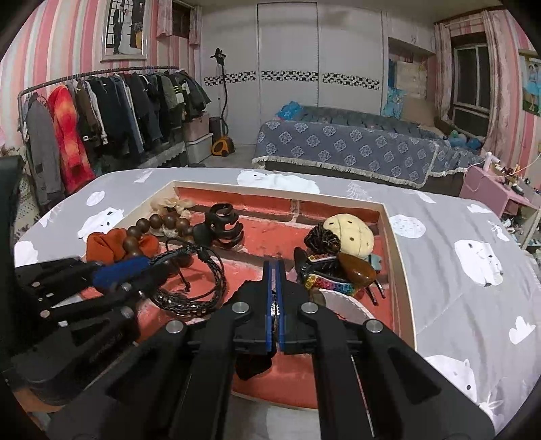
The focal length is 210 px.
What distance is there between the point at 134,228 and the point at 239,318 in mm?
202

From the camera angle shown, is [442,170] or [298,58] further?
[298,58]

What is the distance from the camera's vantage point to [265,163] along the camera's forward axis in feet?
4.493

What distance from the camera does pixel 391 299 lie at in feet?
0.519

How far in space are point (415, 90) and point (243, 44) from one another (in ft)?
9.306

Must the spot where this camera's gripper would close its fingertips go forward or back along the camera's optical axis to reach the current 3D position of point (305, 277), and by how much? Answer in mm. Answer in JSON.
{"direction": "forward", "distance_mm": 31}

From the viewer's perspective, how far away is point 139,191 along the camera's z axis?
0.368 metres

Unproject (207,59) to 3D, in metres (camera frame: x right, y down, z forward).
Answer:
(-1.035, -2.581, 2.635)

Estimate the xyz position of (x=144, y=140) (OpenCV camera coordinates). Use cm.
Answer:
(-111.4, -66.1, 151.9)

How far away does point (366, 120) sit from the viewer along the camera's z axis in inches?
92.68

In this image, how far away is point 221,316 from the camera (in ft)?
0.234

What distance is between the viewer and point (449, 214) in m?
0.268

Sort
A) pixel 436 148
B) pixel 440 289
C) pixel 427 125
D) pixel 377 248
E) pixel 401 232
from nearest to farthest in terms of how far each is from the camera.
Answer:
pixel 440 289
pixel 377 248
pixel 401 232
pixel 436 148
pixel 427 125

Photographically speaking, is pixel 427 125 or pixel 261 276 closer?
pixel 261 276

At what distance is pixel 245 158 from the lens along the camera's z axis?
9.219 ft

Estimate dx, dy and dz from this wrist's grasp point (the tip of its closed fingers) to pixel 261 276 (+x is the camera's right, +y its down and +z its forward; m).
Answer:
(-0.010, 0.022, 0.069)

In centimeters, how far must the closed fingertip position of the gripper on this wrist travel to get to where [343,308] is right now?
7.2

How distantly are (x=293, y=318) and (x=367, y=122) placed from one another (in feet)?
9.241

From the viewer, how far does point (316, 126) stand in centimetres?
121.4

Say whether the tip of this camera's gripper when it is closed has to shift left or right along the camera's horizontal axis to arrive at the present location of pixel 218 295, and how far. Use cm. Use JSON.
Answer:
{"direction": "left", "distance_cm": 4.5}

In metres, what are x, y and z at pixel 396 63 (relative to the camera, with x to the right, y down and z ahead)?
(1.979, -2.399, 2.164)

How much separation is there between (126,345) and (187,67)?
365.3cm

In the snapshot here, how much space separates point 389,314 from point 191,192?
12.43 inches

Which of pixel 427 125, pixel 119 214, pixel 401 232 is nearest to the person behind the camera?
pixel 401 232

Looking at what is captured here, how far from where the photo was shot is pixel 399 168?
3.969ft

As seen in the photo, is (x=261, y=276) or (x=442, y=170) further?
(x=442, y=170)

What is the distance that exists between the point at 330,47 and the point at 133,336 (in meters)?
3.497
